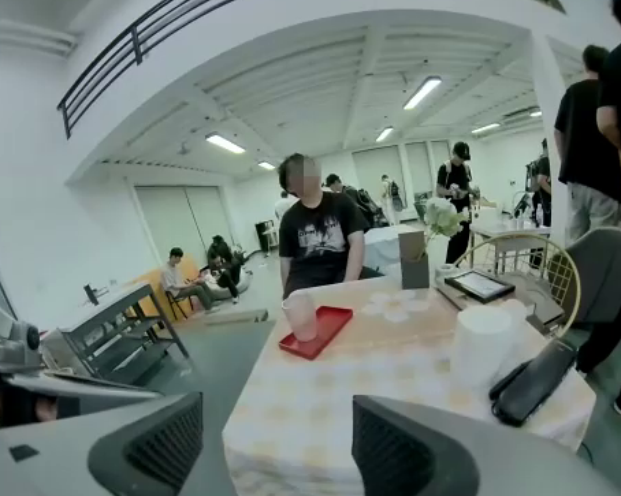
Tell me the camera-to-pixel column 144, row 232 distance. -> 8.8 feet.
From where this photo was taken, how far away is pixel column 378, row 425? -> 0.2 feet.
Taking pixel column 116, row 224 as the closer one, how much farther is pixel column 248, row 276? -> 4.4 feet.
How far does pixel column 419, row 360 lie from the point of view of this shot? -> 1.1 feet.
